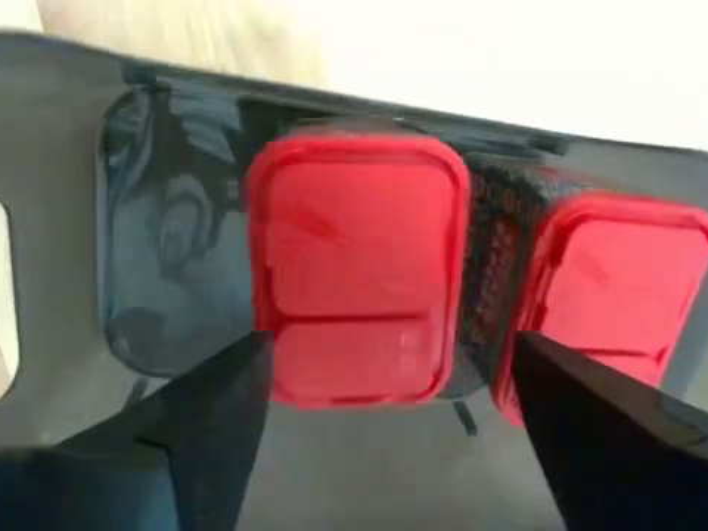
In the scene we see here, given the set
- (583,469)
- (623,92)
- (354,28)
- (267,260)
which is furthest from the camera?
(623,92)

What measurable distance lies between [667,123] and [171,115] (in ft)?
0.64

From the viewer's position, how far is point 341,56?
0.558 ft

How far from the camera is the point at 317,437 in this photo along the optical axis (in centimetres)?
23.5

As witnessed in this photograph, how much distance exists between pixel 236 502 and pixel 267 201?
57 mm

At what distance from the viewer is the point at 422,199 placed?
0.10 meters

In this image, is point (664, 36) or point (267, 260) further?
point (664, 36)

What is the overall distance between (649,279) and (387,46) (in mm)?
115

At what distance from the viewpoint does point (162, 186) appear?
179 millimetres

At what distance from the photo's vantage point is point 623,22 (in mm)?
178

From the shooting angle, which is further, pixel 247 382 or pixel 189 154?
pixel 189 154

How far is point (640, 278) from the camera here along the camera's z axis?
4.70 inches

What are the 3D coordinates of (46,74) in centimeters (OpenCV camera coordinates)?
(-7.2, -4.4, 11.0)

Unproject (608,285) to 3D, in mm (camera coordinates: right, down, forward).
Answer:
(63, 5, 119)

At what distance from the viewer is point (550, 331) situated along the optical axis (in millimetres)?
122

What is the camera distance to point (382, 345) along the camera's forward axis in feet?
0.38

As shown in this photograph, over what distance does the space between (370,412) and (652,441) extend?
0.18 m

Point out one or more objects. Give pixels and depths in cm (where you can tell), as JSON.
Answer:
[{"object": "dark bin", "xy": [6, 192]}, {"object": "red tins", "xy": [357, 266], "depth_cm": 10.7}]
